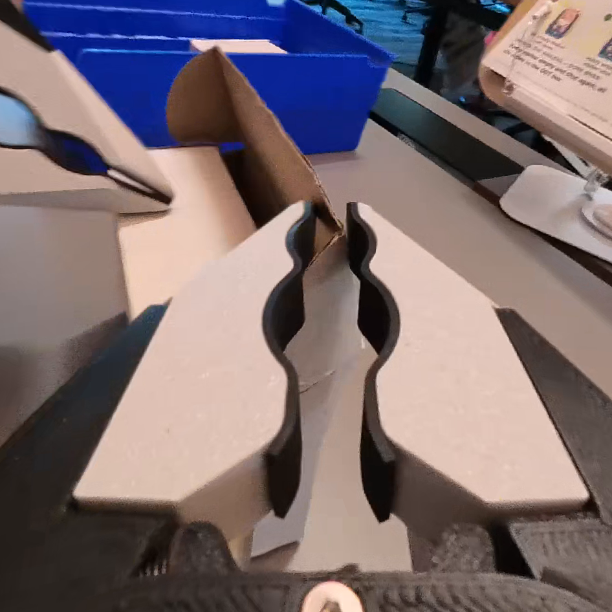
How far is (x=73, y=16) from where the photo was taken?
1.619 ft

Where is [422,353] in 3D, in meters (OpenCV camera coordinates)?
(0.019, 0.007, 0.085)

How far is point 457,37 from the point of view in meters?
2.59

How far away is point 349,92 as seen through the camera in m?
0.47

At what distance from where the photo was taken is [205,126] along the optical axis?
23.8 cm

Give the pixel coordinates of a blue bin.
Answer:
[248, 62]

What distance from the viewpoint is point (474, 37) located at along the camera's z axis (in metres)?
2.62

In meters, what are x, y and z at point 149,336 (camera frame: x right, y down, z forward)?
(-0.026, 0.004, 0.090)

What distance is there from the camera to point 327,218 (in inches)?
5.83

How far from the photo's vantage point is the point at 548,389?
0.257ft

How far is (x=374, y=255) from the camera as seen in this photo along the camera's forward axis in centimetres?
10.8
